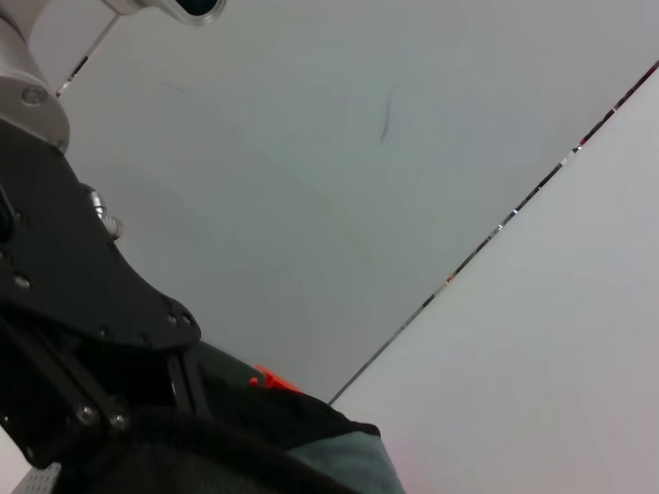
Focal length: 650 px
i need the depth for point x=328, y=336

around 700 millimetres

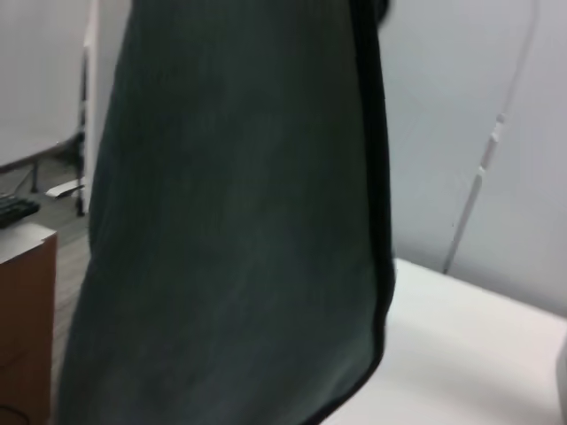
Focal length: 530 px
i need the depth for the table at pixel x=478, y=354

around 671 millimetres

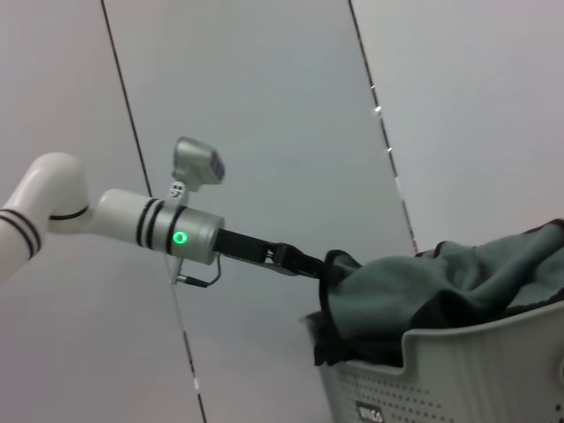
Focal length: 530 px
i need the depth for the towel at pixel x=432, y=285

around 502 millimetres

